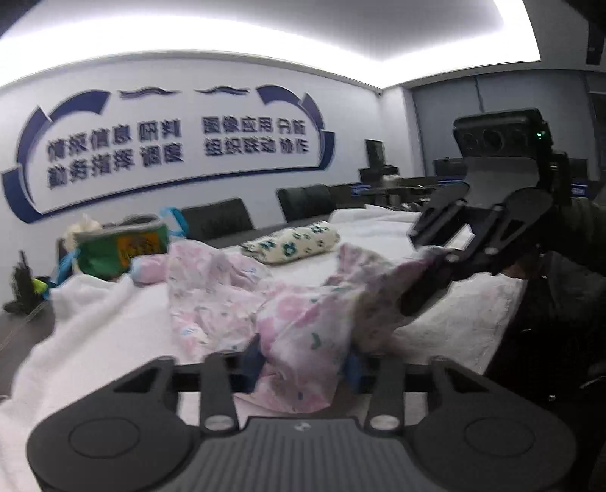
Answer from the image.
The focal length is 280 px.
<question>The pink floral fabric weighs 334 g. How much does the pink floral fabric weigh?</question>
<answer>334 g</answer>
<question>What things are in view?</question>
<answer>There is pink floral fabric, a rolled patterned cloth, a green bag-like item, a white table covering, black chairs, black grippers and a wall with Chinese lettering.</answer>
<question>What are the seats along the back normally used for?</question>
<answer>They are normally used for sitting on.</answer>
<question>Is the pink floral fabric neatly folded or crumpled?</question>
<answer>The pink floral fabric is crumpled.</answer>
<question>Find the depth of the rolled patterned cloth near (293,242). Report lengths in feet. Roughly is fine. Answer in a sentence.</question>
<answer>Looking through the camera, the rolled patterned cloth near (293,242) is about 2 ft away.</answer>
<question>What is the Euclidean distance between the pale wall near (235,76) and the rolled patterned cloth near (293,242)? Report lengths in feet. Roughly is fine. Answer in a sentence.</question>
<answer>The direct distance between the pale wall near (235,76) and the rolled patterned cloth near (293,242) works out to 10 ft.</answer>
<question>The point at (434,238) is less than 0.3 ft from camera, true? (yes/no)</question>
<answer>No</answer>
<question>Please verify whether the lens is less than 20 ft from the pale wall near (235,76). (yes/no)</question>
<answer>Yes</answer>
